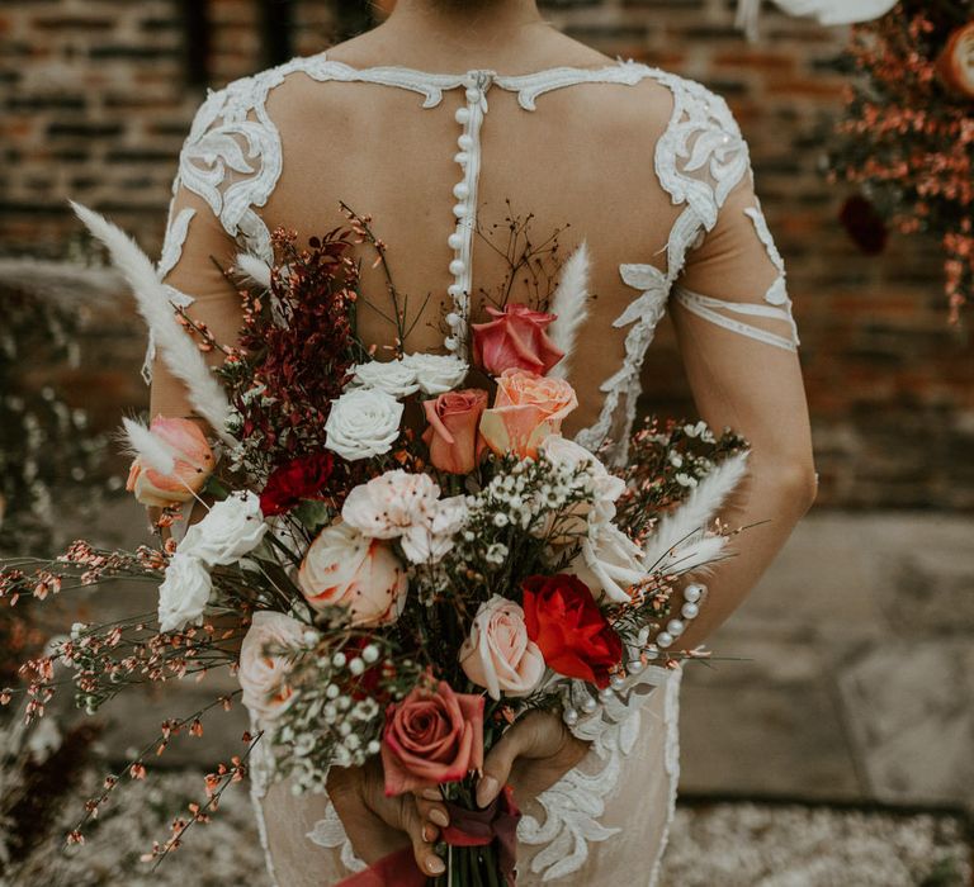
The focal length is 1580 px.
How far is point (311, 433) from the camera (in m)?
0.953
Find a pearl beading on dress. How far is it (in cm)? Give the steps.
Pixel: (467, 205)
Endpoints: (454, 352), (477, 71)
Apparent span = sqrt((477 - 454)**2 + (352 - 71)**2) = 282 px
Physical span ~ 19.0 cm
Distance from the camera = focal length * physical span / apparent span = 1580 * 19.0 / 282 = 106.5 cm
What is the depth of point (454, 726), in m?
0.922
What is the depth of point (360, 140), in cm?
106.4
